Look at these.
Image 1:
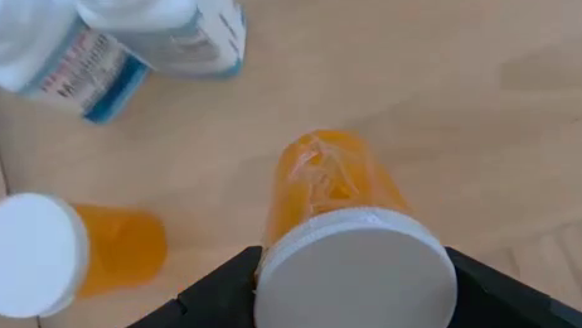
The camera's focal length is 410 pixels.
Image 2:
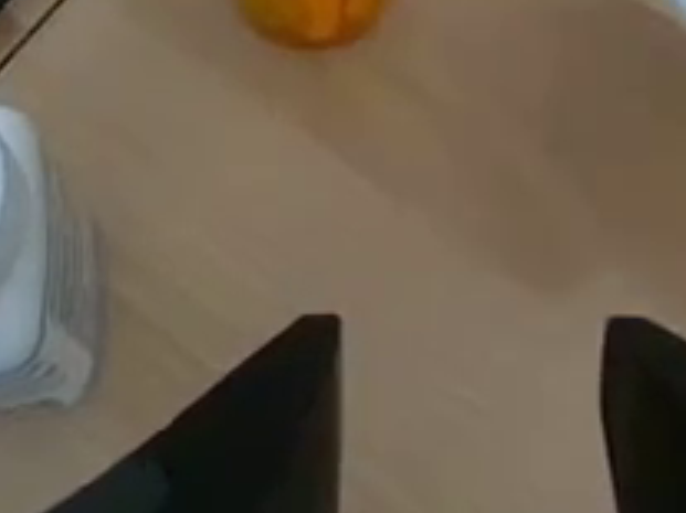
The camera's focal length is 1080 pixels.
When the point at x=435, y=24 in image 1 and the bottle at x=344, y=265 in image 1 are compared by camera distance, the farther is the point at x=435, y=24 in image 1.
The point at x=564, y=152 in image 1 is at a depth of 18.0 cm.
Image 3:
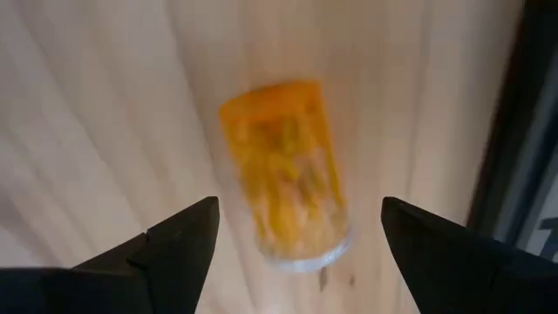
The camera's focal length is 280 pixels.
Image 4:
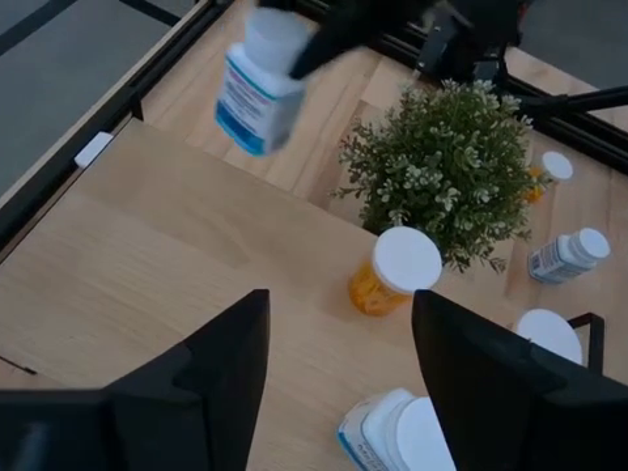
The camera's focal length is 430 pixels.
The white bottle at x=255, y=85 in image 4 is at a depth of 25.7 cm.
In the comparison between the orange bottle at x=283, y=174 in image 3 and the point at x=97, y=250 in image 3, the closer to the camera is the orange bottle at x=283, y=174 in image 3.
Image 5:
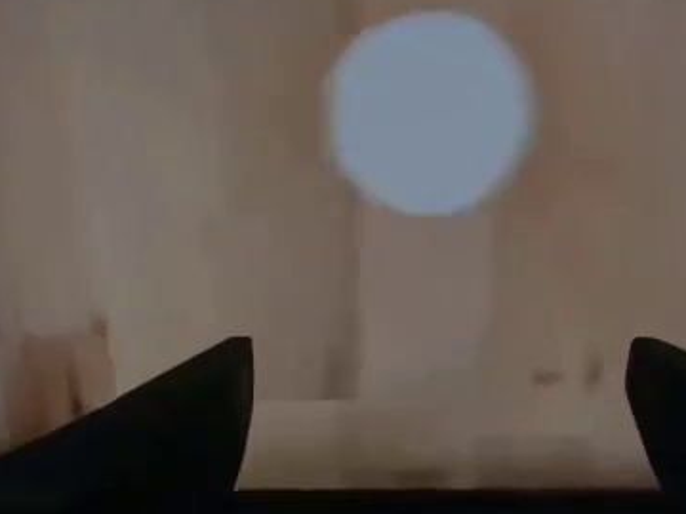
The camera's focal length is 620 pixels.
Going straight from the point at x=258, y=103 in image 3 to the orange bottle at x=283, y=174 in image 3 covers 3.4 cm.
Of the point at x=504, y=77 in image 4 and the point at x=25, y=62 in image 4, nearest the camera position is the point at x=504, y=77 in image 4.
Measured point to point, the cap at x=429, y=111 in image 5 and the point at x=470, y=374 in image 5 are 12.4 cm apart.
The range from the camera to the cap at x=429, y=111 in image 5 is 14.4 cm.
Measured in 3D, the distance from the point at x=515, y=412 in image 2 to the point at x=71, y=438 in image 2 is 9.7 cm.
